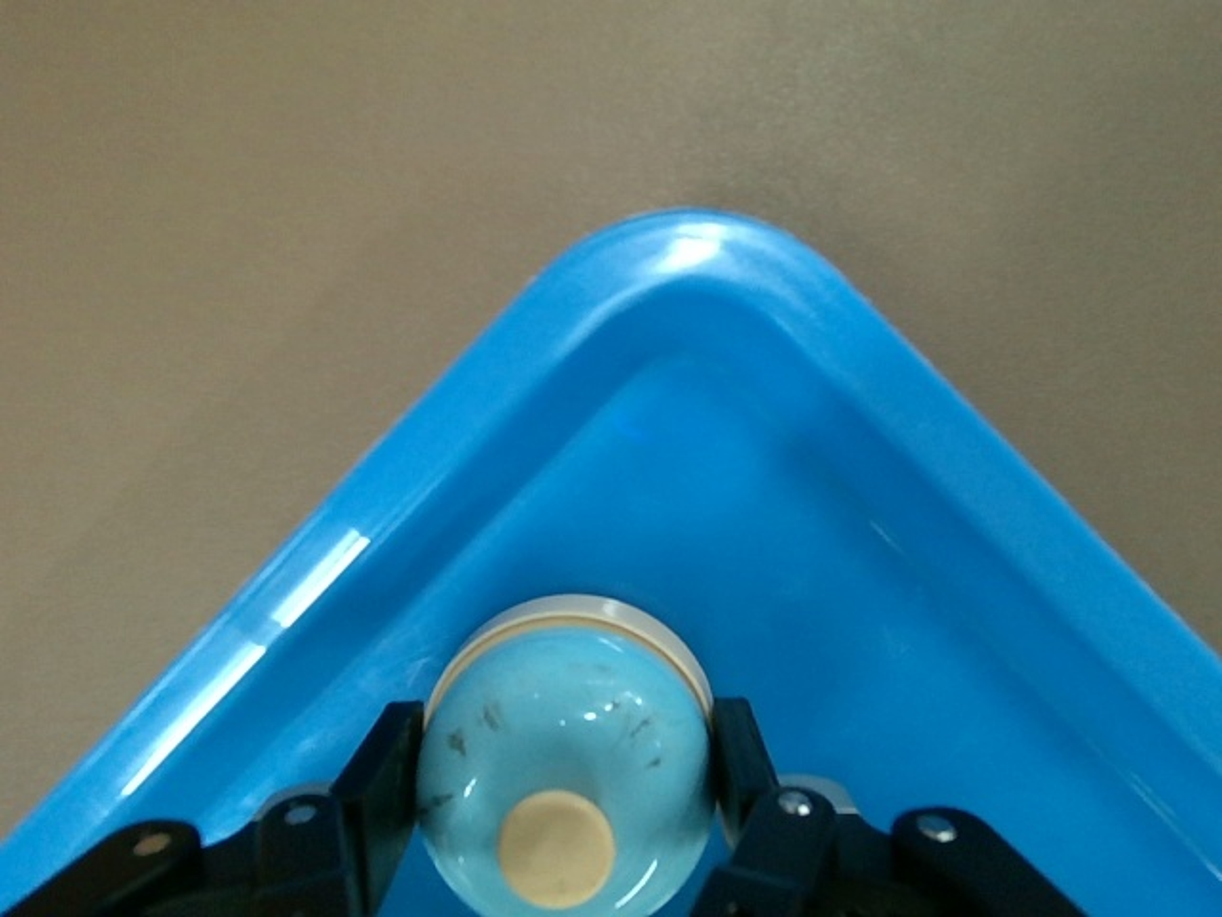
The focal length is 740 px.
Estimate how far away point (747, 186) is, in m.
0.16
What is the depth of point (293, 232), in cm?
16.7
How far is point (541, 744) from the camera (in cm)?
12.7
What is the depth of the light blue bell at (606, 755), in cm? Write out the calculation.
Real span ≈ 5.3 cm
Edges: (421, 755), (711, 755)
Span in the image = 711 - 421 = 290 px
Distance from the camera = focal length * real span / span in the image = 740 * 5.3 / 290 = 13.5 cm
